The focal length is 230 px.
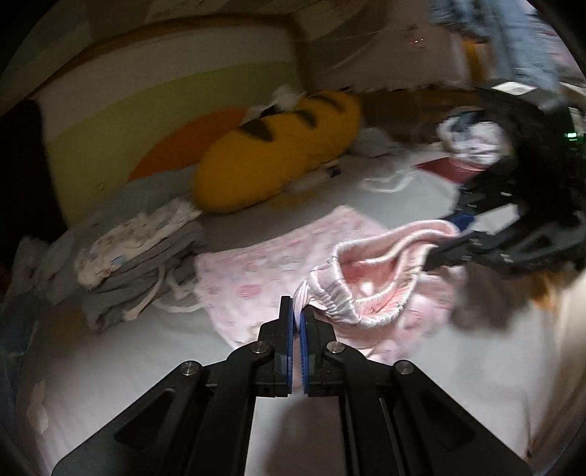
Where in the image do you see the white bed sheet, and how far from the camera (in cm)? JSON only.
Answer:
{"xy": [128, 366], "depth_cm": 20.6}

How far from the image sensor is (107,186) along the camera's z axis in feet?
2.329

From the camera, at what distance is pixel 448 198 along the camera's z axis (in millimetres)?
368

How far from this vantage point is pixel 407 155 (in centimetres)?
62.5

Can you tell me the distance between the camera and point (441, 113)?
67.1 cm

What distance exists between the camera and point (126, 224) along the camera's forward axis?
352mm

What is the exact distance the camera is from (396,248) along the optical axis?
0.151 m

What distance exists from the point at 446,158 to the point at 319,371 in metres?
0.739

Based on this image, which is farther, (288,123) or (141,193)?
(141,193)

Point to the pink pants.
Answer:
(370, 271)

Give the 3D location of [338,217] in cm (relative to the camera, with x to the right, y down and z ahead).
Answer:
(8.1, -4.8, 38.9)

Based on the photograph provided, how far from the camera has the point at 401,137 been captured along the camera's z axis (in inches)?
37.32

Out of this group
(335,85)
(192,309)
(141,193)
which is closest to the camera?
(192,309)

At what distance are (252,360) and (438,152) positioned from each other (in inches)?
32.21

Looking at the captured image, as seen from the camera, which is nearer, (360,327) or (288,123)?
(360,327)

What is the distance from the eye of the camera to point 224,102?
927 mm

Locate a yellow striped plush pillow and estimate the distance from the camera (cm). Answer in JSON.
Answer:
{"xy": [278, 154], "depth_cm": 53.9}

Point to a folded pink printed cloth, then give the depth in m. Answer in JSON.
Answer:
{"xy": [263, 263], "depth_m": 0.326}

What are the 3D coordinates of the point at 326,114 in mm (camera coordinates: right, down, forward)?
(113, -424, 642)

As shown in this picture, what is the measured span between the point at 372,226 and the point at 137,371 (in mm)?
399

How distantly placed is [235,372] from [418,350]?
0.598ft
